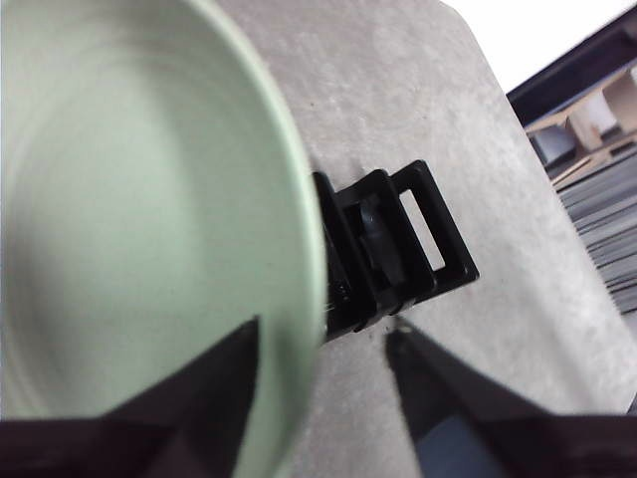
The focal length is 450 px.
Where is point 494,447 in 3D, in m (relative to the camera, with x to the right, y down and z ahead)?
(0.026, 0.032, 0.071)

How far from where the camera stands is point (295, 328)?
0.118 metres

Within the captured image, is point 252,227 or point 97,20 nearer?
point 252,227

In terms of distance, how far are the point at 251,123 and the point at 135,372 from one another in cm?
10.8

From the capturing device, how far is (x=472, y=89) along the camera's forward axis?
32.02 inches

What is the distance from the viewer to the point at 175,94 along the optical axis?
6.16 inches

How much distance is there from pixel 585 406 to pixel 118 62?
655 millimetres

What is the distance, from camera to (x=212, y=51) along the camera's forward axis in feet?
0.424

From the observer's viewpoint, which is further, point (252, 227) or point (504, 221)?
point (504, 221)

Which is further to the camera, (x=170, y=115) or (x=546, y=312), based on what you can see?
(x=546, y=312)

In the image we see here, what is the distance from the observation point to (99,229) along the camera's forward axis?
0.183 metres

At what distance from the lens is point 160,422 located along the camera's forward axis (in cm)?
7.6

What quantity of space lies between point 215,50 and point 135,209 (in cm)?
7.5

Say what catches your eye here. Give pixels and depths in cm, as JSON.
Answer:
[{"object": "green plate", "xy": [129, 219], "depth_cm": 17.5}]

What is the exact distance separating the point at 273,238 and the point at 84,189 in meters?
0.105

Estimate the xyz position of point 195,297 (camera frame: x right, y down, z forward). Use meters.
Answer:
(-0.045, 0.020, 0.157)

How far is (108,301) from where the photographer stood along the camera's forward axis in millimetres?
180

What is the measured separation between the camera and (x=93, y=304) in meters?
0.185
